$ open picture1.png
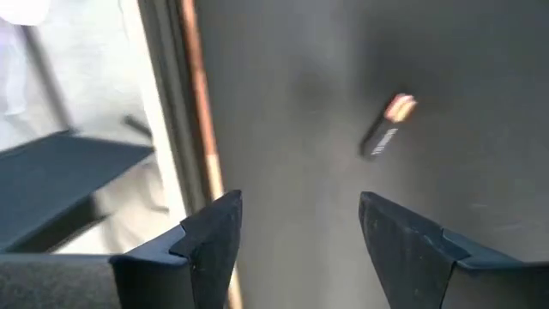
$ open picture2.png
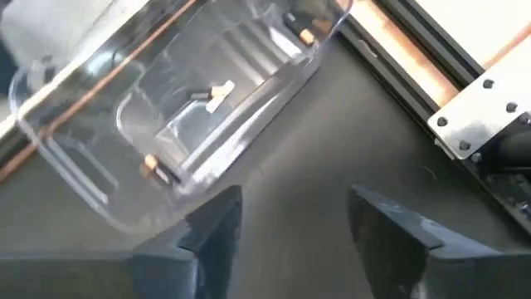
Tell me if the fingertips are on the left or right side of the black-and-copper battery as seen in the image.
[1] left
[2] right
[2]
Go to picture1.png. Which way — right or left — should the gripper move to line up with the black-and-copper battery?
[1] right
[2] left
[1]
